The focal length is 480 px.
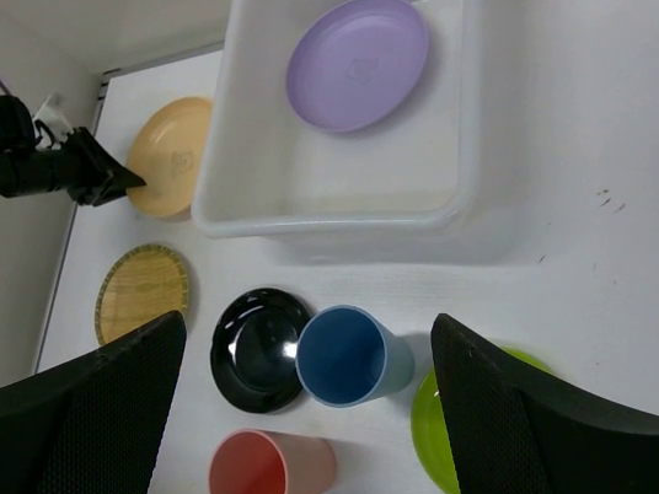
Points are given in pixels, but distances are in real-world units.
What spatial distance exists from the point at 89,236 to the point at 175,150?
8.39 inches

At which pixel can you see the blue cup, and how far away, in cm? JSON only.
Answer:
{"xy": [339, 356], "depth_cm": 48.2}

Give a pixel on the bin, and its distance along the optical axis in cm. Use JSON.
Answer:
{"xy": [462, 117], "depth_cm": 43.2}

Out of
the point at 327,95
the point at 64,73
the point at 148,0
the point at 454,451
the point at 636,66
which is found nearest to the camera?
the point at 454,451

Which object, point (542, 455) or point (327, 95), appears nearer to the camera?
point (542, 455)

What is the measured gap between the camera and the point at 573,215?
19.09 inches

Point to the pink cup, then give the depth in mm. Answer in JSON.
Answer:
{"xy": [255, 478], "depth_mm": 471}

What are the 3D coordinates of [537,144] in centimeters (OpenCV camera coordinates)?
(22.4, -11.0, 52.1)

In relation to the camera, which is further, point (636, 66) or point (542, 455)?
point (636, 66)

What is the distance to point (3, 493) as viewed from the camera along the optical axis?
6.6 cm

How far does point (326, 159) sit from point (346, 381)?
0.294 m

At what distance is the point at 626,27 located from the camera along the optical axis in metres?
0.516

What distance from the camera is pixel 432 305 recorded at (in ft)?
1.709

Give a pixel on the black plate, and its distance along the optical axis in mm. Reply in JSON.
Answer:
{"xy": [247, 352], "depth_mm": 594}

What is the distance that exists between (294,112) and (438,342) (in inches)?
22.71

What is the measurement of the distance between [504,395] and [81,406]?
7.7 centimetres

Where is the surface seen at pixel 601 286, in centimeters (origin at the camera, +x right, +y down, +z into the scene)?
(25.8, 3.8, 45.5)

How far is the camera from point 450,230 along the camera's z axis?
535mm

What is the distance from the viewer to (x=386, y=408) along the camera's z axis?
0.510 meters

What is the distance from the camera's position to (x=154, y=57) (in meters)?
0.879

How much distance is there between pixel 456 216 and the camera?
41.4 centimetres
